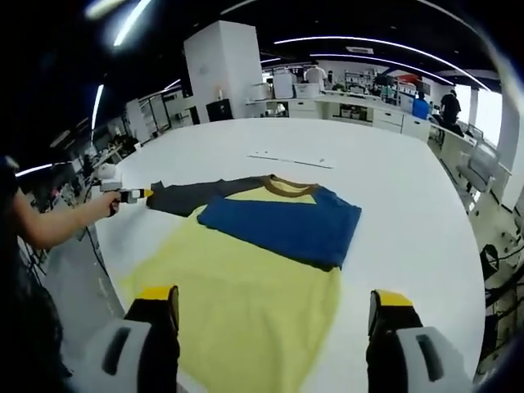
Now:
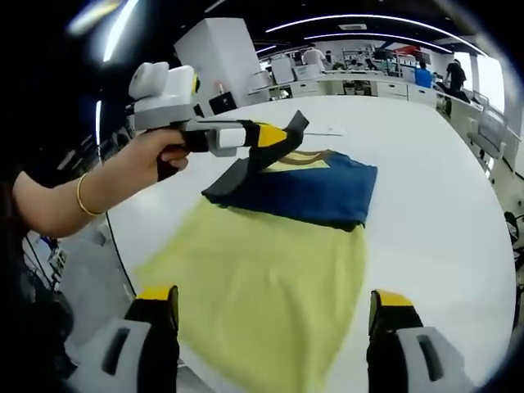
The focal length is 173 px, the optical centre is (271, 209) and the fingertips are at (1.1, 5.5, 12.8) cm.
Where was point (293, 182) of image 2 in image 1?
[280, 215]
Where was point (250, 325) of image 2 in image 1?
[231, 345]
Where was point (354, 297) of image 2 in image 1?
[326, 332]
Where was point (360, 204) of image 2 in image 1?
[340, 246]
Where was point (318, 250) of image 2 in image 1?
[296, 286]
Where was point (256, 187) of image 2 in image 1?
[244, 214]
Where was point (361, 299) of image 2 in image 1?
[331, 335]
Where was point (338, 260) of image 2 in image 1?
[314, 298]
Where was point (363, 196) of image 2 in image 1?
[343, 238]
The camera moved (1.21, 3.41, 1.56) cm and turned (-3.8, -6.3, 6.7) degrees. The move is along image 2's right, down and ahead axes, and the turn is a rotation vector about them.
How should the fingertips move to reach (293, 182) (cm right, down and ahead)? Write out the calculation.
Match in image 1: (280, 215)
Lens distortion: small
Corrected for the turn = (280, 215) rotated by (3.8, 6.3, -6.7) degrees = (299, 201)
Disparity in y = 201 - 182 = 19 px
Pixels from centre = 201 - 209 = -8 px
Depth = (focal length * move down - pixels from centre * move ahead) / disparity = (173 * 3.41 - (-8) * 1.56) / 19 = (589.93 - (-12.48)) / 19 = 602.41 / 19 = 31.7 cm
Right of the camera: about 4.2 cm
Down from the camera: about -5.1 cm
Offset = (right, down, depth) - fingertips = (4.2, -5.1, 31.7) - (1.1, 5.5, 12.8) = (3.1, -10.6, 18.9) cm
Between the fingers? no
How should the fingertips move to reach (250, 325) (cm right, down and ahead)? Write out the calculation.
Match in image 1: (231, 345)
Lens distortion: too large to triangulate
Estimated depth: about 16.3 cm
Right of the camera: about -2.3 cm
Down from the camera: about 13.1 cm
Offset = (right, down, depth) - fingertips = (-2.3, 13.1, 16.3) - (1.1, 5.5, 12.8) = (-3.4, 7.6, 3.5) cm
Between the fingers? no
